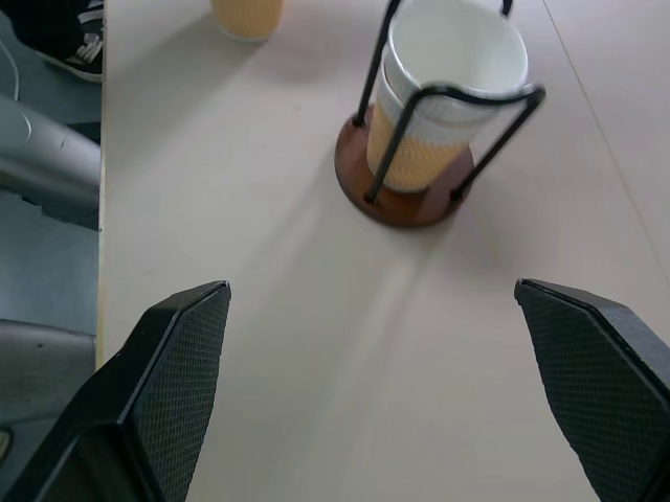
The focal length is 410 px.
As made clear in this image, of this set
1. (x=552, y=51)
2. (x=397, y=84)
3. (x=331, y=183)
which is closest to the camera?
(x=397, y=84)

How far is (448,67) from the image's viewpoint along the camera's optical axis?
234 mm

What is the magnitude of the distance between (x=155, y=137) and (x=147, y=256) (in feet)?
0.29

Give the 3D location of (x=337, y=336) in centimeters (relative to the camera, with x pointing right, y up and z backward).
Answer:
(0.5, -5.3, -26.1)

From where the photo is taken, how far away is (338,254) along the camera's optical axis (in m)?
0.28

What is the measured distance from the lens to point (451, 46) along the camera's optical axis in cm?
22.6

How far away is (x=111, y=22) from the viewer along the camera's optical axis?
12.68 inches

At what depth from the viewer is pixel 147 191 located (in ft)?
0.90

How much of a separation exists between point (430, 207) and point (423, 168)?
1.69 inches

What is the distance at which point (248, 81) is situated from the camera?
1.046 ft

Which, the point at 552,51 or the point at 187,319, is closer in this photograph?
the point at 187,319

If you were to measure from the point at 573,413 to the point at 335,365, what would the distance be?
185 millimetres

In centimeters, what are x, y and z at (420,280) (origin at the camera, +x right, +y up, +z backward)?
(6.1, -2.0, -28.2)

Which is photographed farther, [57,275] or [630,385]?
[57,275]

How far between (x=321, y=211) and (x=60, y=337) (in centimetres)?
30.9

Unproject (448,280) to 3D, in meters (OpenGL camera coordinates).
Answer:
(0.082, -0.020, -0.285)

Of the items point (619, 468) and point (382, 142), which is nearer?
point (619, 468)

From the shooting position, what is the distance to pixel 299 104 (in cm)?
31.9

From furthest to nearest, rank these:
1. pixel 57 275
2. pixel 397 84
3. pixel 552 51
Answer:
1. pixel 57 275
2. pixel 552 51
3. pixel 397 84

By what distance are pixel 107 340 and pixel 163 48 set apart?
0.736 feet

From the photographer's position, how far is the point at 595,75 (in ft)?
1.23

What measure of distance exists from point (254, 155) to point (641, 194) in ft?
1.02

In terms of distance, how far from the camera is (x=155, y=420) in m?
0.06
